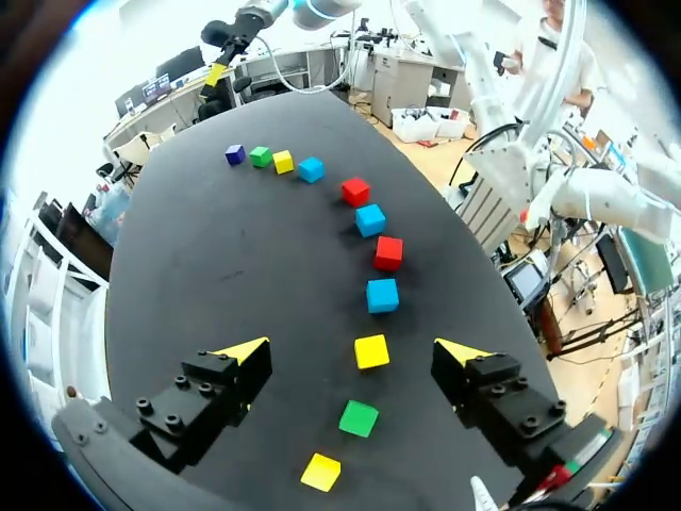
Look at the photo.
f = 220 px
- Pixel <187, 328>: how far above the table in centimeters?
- 0.0 centimeters.
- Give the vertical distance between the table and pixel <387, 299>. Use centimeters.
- 3.0 centimeters.
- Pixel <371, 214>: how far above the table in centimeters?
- 3.0 centimeters.
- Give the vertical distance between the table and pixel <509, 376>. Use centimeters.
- 18.5 centimeters.
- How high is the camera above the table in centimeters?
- 25.8 centimeters.
